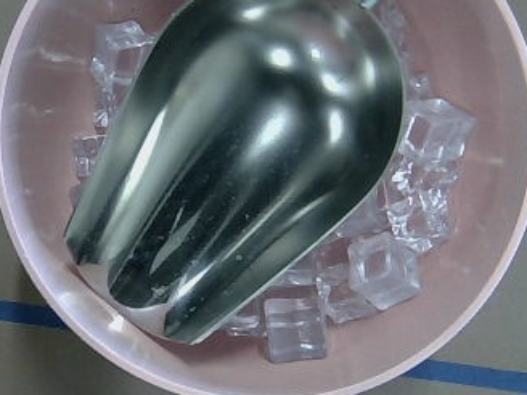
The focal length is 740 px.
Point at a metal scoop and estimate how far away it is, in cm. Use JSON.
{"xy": [256, 130], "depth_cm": 28.1}
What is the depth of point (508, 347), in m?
0.364
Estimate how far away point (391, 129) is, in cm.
27.2
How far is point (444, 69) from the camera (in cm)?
31.5
